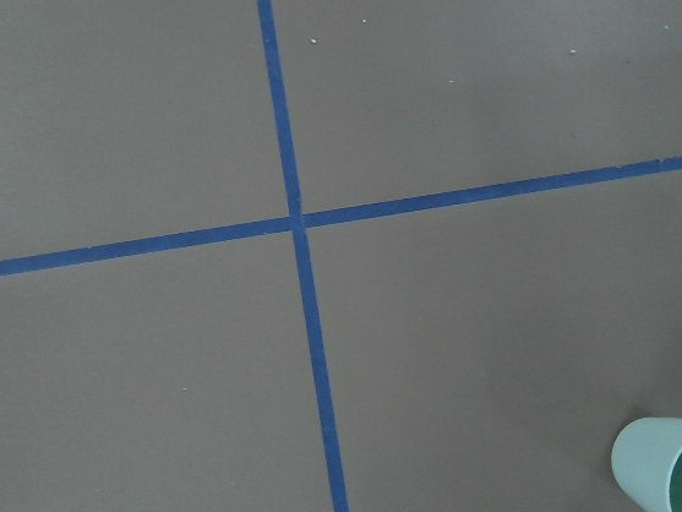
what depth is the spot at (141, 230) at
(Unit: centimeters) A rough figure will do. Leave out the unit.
38
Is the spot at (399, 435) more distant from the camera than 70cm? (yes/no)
no
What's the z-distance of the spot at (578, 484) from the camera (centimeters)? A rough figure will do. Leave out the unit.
38
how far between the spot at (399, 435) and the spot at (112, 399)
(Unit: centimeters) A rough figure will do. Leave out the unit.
19
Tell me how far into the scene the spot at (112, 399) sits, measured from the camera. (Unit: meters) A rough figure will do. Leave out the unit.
0.37
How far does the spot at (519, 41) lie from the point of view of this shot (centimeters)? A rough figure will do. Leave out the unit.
41
